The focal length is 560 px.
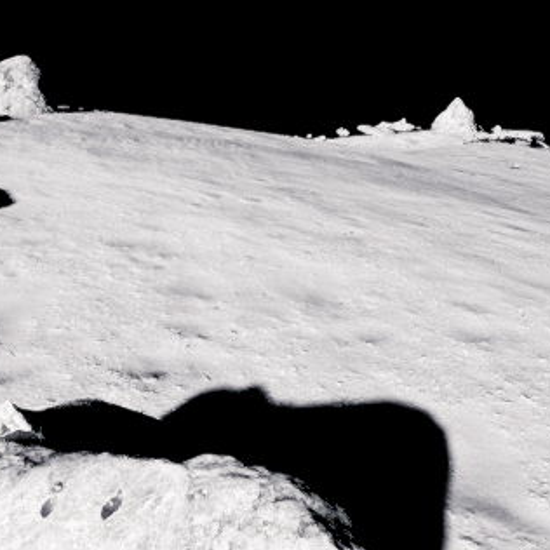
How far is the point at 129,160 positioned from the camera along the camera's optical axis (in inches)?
641

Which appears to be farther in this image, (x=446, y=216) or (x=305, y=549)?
(x=446, y=216)

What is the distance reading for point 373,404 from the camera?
5537 millimetres

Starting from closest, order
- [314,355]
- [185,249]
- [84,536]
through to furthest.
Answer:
[84,536]
[314,355]
[185,249]

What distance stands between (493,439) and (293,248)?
5.69m

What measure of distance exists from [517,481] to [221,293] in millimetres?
4725

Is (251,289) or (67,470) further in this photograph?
(251,289)

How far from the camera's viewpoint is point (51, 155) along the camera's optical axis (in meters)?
16.0

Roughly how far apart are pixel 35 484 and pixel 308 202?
38.7 feet

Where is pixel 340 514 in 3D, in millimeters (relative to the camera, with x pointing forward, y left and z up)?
(1701, -213, -778)

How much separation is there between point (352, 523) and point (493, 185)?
19.8m

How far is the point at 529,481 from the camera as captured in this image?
14.9 feet

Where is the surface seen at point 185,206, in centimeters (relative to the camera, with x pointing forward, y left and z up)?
(1224, 188, 135)

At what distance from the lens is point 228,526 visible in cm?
161

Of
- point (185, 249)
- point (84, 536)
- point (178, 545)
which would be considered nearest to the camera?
point (178, 545)

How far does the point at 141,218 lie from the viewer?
11.1 meters

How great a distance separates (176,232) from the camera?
34.3ft

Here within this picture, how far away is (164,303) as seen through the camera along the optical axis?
7.54 m

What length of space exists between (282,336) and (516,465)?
122 inches

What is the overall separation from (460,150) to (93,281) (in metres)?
32.0

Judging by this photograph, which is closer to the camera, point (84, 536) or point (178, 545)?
point (178, 545)

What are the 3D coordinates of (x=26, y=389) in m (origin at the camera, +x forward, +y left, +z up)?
(5.49, 2.48, -1.15)

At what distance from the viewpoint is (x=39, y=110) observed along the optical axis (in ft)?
80.0
